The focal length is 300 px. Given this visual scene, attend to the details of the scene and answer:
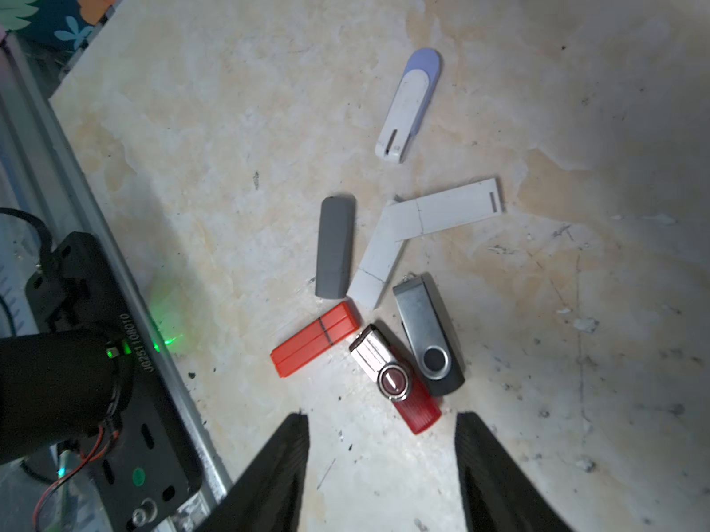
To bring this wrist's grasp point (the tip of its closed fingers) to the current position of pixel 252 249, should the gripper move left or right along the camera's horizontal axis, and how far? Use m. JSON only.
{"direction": "left", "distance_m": 0.073}

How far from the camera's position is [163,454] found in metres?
0.188

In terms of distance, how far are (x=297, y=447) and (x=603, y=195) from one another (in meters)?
0.162

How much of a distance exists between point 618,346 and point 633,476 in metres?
0.052

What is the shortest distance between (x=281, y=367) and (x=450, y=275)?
4.19 inches

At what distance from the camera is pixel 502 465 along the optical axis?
7.0 centimetres

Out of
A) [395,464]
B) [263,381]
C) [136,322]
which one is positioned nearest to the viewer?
[395,464]

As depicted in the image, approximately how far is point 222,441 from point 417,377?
0.429 feet

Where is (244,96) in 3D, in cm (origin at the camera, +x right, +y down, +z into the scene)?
(-7.4, -10.6, 20.2)

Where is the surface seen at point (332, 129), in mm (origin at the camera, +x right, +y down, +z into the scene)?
(-13, -77, 180)

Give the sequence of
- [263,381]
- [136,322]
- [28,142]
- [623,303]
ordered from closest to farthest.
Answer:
[623,303], [263,381], [136,322], [28,142]

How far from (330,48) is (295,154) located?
0.212 ft

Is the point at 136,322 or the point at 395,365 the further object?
the point at 136,322

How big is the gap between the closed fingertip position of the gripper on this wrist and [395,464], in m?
0.080

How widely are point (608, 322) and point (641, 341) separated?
1.4cm

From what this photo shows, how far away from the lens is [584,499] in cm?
13.1

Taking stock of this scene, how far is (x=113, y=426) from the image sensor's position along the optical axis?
0.641 feet

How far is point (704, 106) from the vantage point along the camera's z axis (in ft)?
0.408

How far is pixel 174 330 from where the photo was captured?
207mm

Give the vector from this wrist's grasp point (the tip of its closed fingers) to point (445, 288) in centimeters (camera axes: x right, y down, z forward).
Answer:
(3.9, -3.9, 6.0)

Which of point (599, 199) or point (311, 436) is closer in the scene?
point (599, 199)

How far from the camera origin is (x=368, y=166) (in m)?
0.172

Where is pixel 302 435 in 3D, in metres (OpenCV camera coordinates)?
(-0.016, 0.048, 0.093)

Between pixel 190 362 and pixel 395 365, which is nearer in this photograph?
pixel 395 365

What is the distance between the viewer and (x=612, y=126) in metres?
0.135

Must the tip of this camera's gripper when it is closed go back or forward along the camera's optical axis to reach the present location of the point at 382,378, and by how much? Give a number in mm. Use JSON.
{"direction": "forward", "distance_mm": 57}

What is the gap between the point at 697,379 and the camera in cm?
12.0
